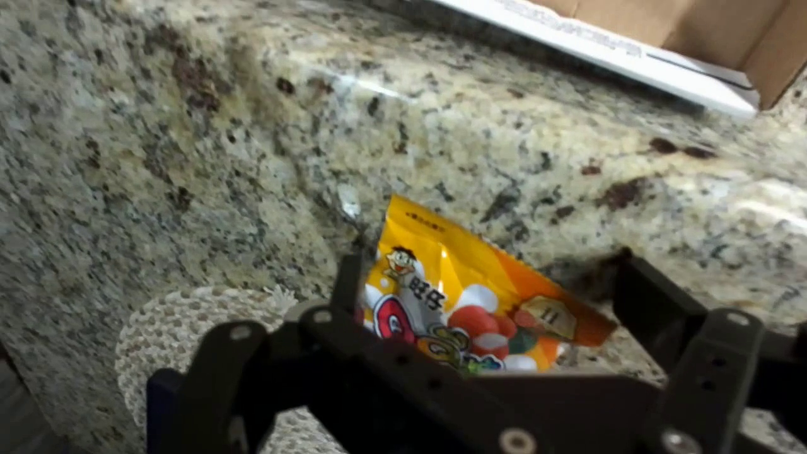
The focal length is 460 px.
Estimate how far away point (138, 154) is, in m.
0.213
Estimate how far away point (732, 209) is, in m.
0.136
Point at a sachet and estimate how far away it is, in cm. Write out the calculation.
Pixel: (441, 270)
Edges: (375, 258), (559, 355)
Span in the image = √((559 - 375)² + (355 - 258)²) = 208 px
Physical span ≈ 7.8 cm
Depth = focal length · physical span / span in the image = 460 · 7.8 / 208 = 17.2 cm
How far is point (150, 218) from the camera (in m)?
0.236
